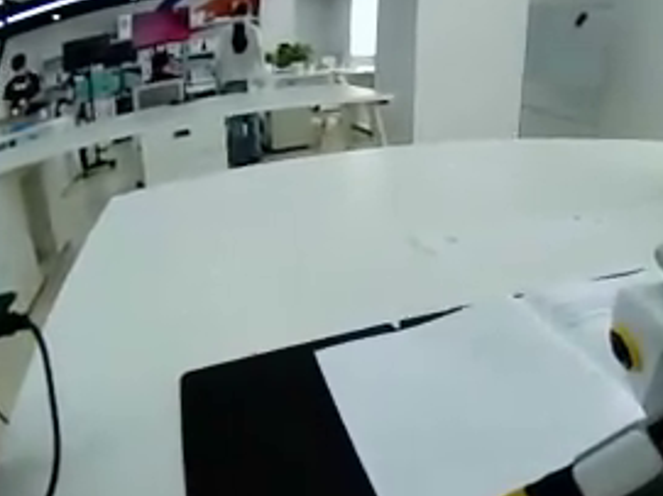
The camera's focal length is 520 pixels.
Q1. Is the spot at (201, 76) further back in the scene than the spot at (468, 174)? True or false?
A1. True

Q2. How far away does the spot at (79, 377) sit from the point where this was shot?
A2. 0.42 m

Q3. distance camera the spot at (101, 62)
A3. 5.10 m

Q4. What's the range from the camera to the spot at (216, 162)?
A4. 2.36 m

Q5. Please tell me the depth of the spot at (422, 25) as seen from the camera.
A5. 2.69 m

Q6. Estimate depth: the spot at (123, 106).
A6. 5.35 m

